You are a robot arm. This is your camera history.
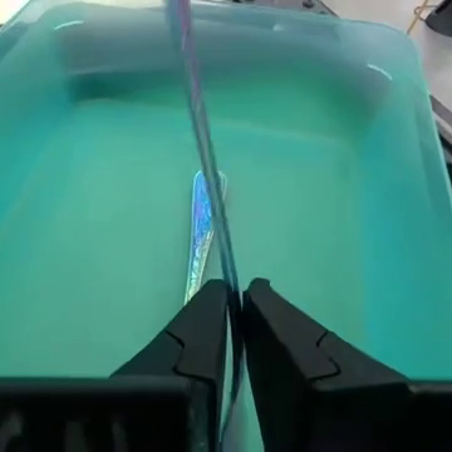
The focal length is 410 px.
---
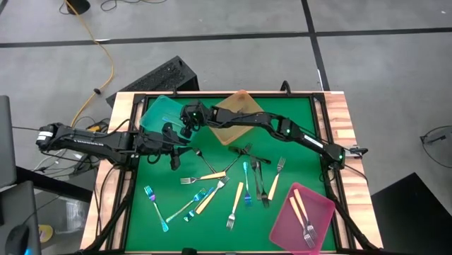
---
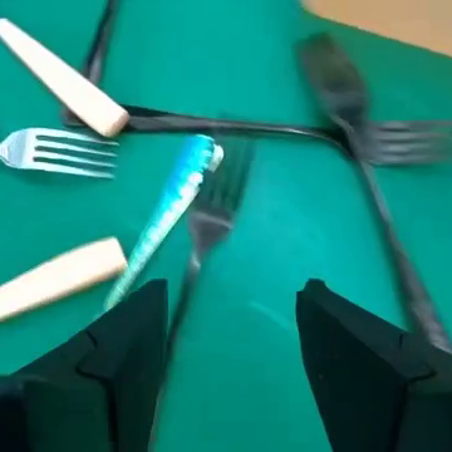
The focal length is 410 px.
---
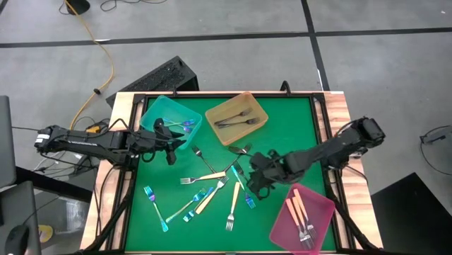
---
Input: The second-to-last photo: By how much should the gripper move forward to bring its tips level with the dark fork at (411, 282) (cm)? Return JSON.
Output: {"estimate_cm": 9.6}
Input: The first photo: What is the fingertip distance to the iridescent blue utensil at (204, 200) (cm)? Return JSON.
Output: {"estimate_cm": 10.9}
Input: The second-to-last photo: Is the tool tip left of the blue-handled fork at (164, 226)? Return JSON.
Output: {"estimate": false}
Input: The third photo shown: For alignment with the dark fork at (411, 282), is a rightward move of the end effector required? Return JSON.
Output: {"estimate": true}
